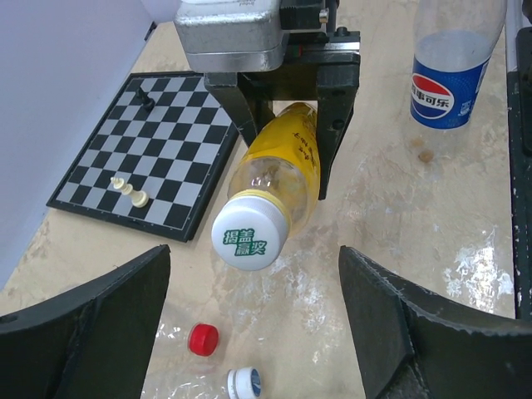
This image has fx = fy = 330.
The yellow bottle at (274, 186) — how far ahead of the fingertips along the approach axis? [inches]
around 1.1 in
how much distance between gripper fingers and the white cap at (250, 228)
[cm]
around 2.3 cm
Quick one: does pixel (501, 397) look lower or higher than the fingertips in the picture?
lower
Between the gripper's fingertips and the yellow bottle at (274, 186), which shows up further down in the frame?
the gripper's fingertips
